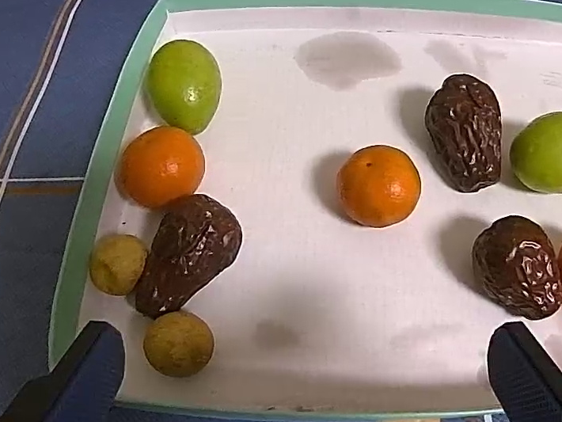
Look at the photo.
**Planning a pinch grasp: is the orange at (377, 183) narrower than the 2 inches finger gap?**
yes

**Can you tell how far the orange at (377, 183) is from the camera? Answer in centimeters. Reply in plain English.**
In this image, the depth of the orange at (377, 183) is roughly 19.8 centimeters.

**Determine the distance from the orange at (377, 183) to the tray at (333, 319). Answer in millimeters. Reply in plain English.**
Going straight from the orange at (377, 183) to the tray at (333, 319) covers 59 millimeters.

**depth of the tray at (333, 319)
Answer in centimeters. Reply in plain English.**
The tray at (333, 319) sits 19.4 centimeters from the camera.

